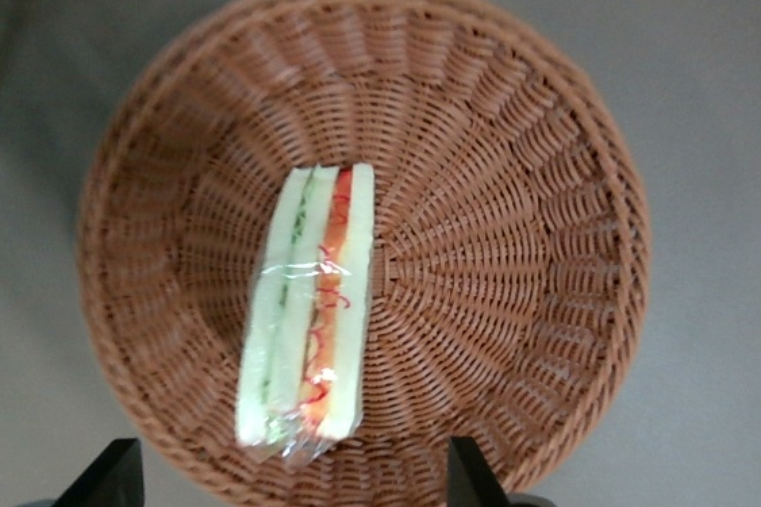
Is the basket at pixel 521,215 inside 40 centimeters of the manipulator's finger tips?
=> yes
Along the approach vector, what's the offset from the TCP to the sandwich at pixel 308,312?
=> approximately 7 centimeters
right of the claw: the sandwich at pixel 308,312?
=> no
